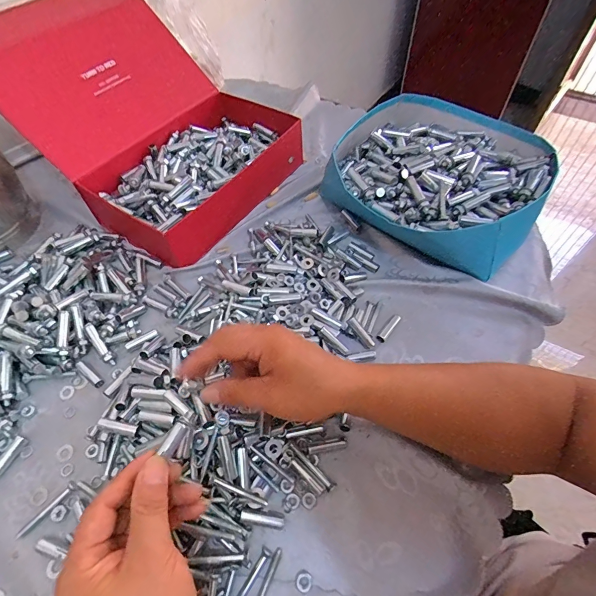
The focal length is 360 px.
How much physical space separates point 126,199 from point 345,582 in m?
0.512

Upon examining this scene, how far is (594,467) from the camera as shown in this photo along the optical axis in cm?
31.0

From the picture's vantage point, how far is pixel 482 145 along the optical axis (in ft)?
1.741

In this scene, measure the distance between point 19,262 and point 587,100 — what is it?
2.797m

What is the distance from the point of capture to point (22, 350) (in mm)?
386

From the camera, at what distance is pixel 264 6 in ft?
3.414

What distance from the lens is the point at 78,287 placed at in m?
0.452

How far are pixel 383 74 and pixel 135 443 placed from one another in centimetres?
206.9

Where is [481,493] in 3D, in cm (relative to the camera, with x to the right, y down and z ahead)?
(17.1, 18.2, 33.0)

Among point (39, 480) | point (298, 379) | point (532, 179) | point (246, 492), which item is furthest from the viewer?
point (532, 179)

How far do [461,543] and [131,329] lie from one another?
1.330 ft

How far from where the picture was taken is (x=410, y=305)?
0.447 m

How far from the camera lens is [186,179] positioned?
485mm

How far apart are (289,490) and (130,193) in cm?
43.5

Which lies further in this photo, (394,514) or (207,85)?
(207,85)

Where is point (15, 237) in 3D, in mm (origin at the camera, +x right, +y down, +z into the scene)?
(-413, -88, 518)

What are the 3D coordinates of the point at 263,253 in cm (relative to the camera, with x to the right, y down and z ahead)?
(-4.6, -6.0, 48.2)

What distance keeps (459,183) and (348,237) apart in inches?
6.20

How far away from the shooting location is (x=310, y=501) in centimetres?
32.9

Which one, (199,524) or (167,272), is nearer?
(199,524)

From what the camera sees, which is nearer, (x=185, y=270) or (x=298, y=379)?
(x=298, y=379)

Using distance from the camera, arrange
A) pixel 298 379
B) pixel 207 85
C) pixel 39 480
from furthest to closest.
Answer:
1. pixel 207 85
2. pixel 39 480
3. pixel 298 379

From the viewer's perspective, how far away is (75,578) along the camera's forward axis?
0.212 m
